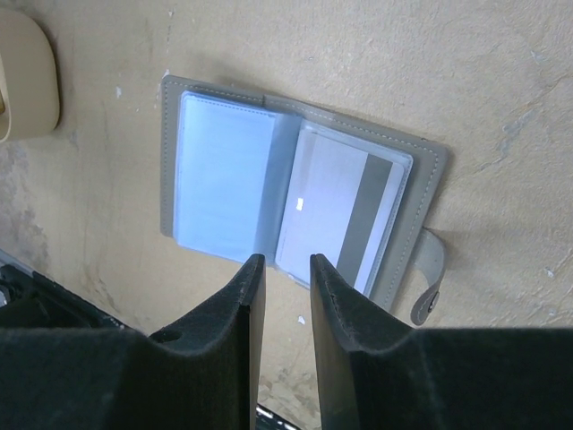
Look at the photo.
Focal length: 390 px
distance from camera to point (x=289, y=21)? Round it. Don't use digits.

Twenty centimetres.

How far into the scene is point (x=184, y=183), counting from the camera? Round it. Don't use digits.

Twenty-two centimetres.

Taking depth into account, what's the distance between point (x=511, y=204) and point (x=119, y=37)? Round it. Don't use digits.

Twenty-seven centimetres.

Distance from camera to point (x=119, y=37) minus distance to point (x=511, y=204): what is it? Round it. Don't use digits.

Ten centimetres.

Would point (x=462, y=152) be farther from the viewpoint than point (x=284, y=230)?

No.

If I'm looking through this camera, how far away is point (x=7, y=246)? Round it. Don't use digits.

Fifty centimetres.

